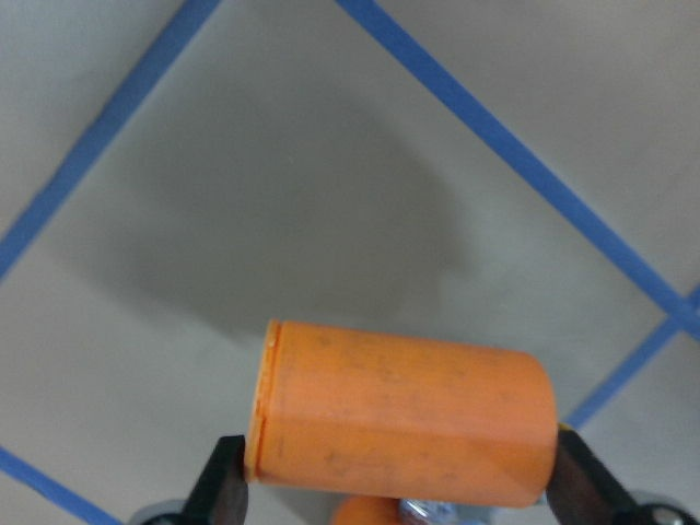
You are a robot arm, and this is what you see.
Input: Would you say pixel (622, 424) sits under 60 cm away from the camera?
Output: yes
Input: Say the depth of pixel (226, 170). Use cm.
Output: The camera is 20 cm from pixel (226, 170).
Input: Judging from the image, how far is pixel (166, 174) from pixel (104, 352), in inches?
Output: Approximately 3 in.
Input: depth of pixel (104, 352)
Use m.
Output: Its depth is about 0.21 m.
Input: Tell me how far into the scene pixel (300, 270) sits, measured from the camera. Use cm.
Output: Depth: 21 cm.
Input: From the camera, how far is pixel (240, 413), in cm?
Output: Looks like 22 cm.
